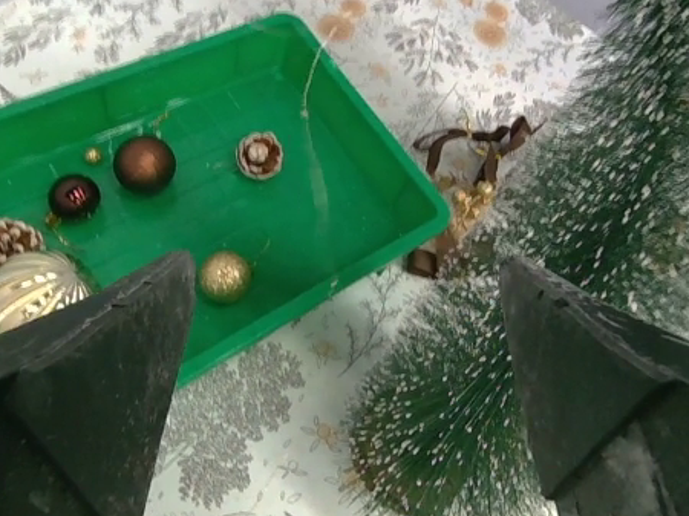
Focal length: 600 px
> If this picture were projected onto a screen, which side would the glittery gold ball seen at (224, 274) be on for the audience in front: left or right?
left
> To centre the glittery gold ball by extending the frame, which side should I extend, left or right?
left
